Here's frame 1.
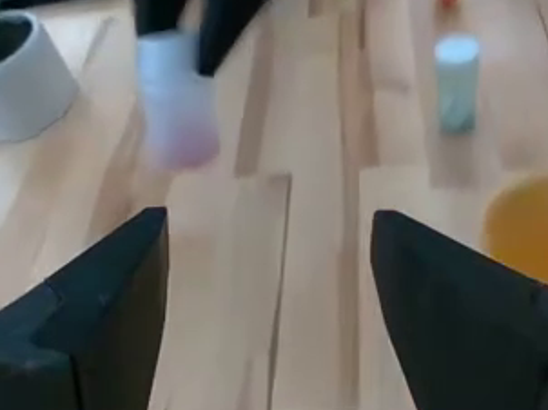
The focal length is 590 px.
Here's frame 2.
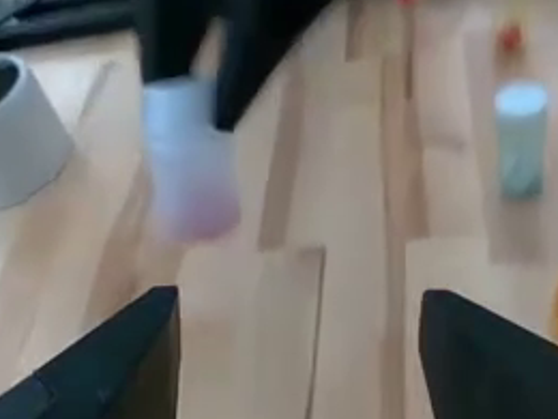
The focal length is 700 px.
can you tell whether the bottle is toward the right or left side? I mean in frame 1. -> left
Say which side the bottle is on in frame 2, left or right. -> left
